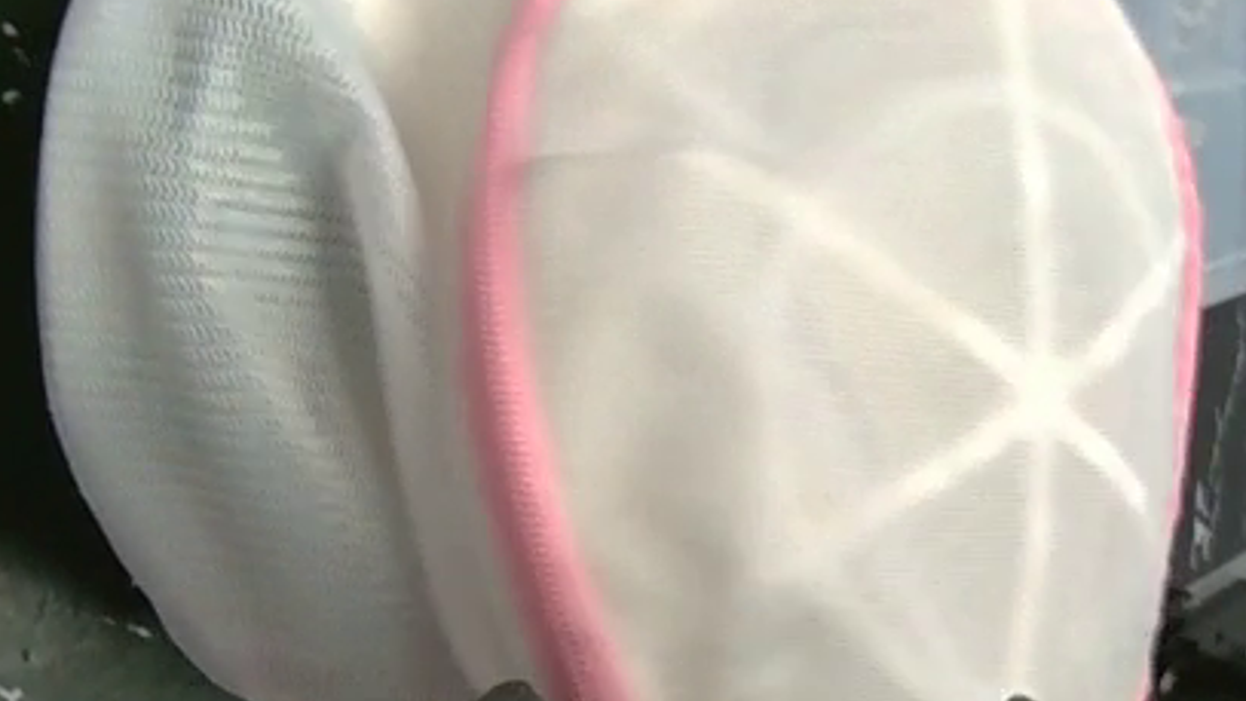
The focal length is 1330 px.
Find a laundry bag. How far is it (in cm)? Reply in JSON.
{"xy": [619, 215], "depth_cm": 15.3}
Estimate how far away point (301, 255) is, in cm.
15.5
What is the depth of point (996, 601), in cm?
18.8
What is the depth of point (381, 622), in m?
0.171
